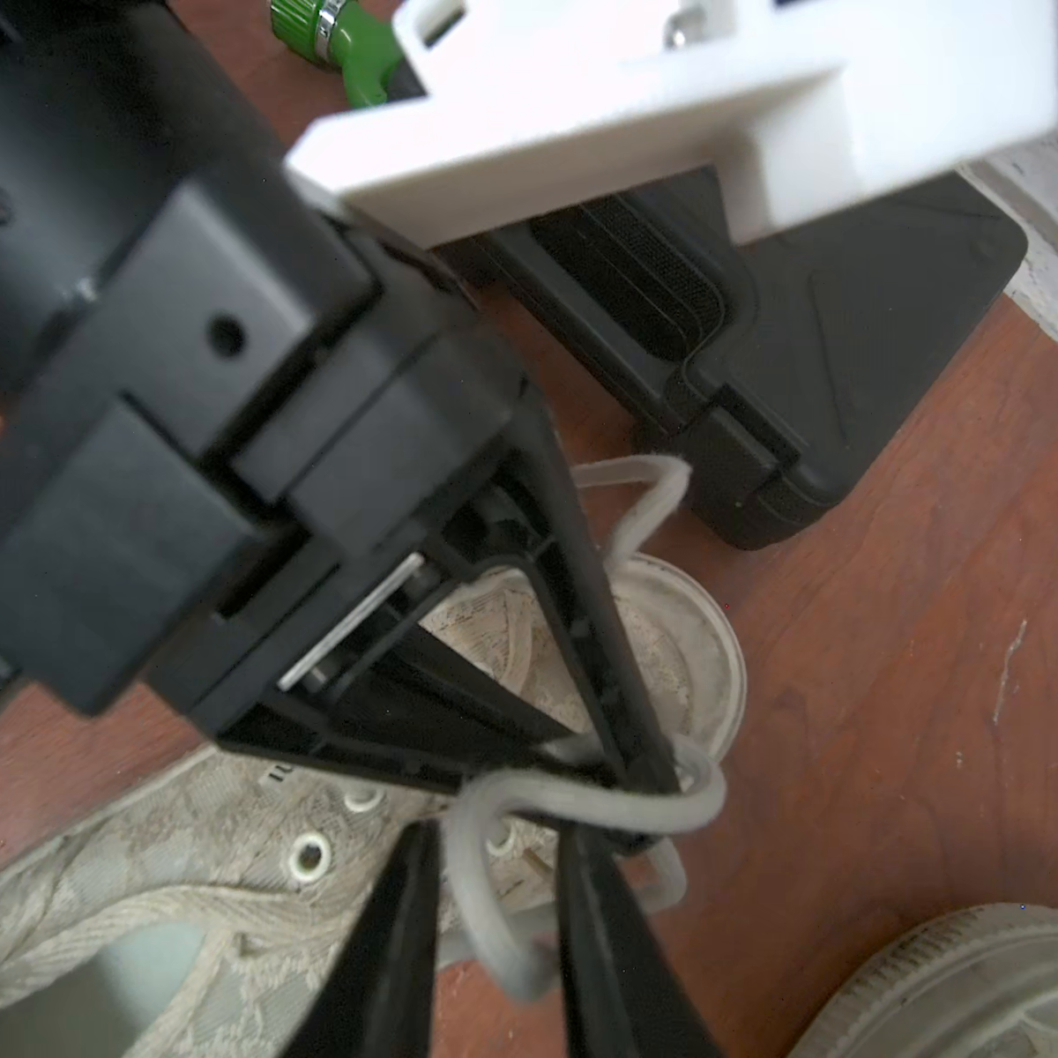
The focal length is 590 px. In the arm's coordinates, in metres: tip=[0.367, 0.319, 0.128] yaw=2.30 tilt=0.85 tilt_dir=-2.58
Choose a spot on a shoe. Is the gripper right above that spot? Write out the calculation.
Shoe: pixel (152, 938)
Where the gripper would land: (439, 811)
Gap right in the picture ≈ -0.065 m
Gap up in the picture ≈ -0.020 m
Picture right, in the arm's axes = (cos(yaw), sin(yaw)) = (cos(2.30), sin(2.30)) = (-0.666, 0.746)
Picture up, in the arm's axes = (-sin(yaw), cos(yaw)) = (-0.746, -0.666)
Move = gap right · picture right + gap up · picture up = -0.065 · (-0.666, 0.746) + (-0.020) · (-0.746, -0.666) = (0.058, -0.035) m
Target = tip + move = (0.367, 0.319) + (0.058, -0.035) = (0.425, 0.284) m
Length of the move = √(0.058² + (-0.035)²) = 0.068 m
Lined up (within 0.02 m)? 0.068 ≥ 0.02, so no
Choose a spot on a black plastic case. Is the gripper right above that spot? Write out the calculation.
Black plastic case: pixel (770, 350)
Where the gripper would land: (439, 811)
Gap right in the picture ≈ 0.102 m
Gap up in the picture ≈ 0.141 m
Picture right, in the arm's axes = (cos(yaw), sin(yaw)) = (cos(2.30), sin(2.30)) = (-0.666, 0.746)
Picture up, in the arm's axes = (-sin(yaw), cos(yaw)) = (-0.746, -0.666)
Move = gap right · picture right + gap up · picture up = 0.102 · (-0.666, 0.746) + 0.141 · (-0.746, -0.666) = (-0.173, -0.018) m
Target = tip + move = (0.367, 0.319) + (-0.173, -0.018) = (0.194, 0.301) m
Length of the move = √((-0.173)² + (-0.018)²) = 0.174 m
Lined up (within 0.02 m)? 0.174 ≥ 0.02, so no
